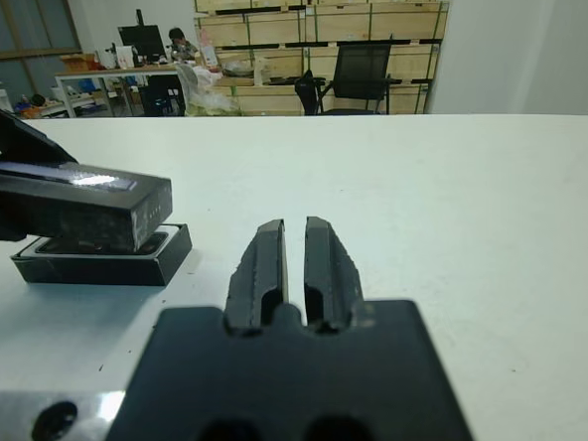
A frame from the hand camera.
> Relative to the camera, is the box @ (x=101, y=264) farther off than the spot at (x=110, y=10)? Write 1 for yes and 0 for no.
0
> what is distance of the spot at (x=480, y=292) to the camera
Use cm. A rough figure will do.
19
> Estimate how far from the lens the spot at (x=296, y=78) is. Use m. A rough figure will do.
2.50
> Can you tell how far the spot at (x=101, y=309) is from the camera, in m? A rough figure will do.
0.19
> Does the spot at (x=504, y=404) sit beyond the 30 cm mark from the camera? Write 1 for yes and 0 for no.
0
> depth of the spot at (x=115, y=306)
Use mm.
187
